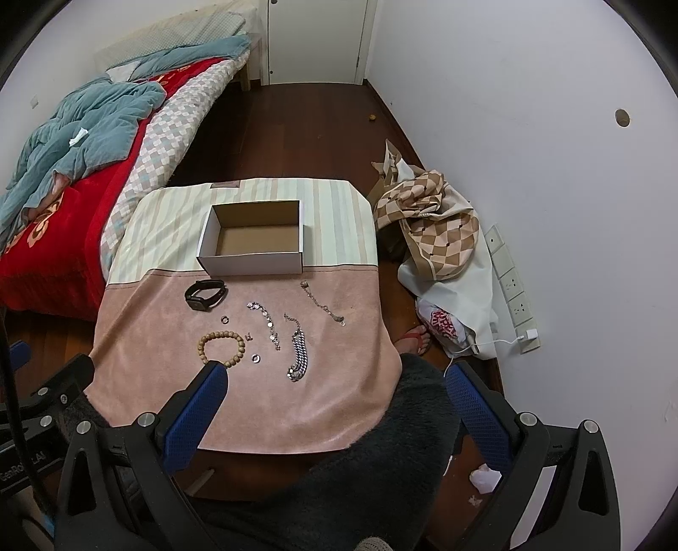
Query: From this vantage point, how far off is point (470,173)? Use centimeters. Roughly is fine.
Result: 87 centimeters
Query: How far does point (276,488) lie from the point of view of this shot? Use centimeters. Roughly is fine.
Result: 65 centimeters
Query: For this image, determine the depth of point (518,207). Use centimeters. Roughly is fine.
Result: 66 centimeters
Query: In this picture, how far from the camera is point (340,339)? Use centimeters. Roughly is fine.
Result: 43 centimeters
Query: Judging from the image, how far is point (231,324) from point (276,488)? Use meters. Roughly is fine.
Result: 0.63 meters
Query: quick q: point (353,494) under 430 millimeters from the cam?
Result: yes
